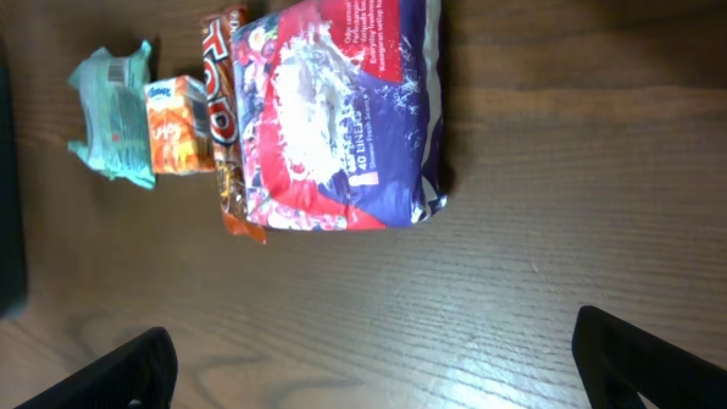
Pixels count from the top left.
| the pale green packet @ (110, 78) approach depth from the jaw tips (millimeters) | 270 |
| the pale green packet L/R of the gripper | left |
| the pale green packet up/down offset (gripper frame) (millimeters; positive means up) | 33 |
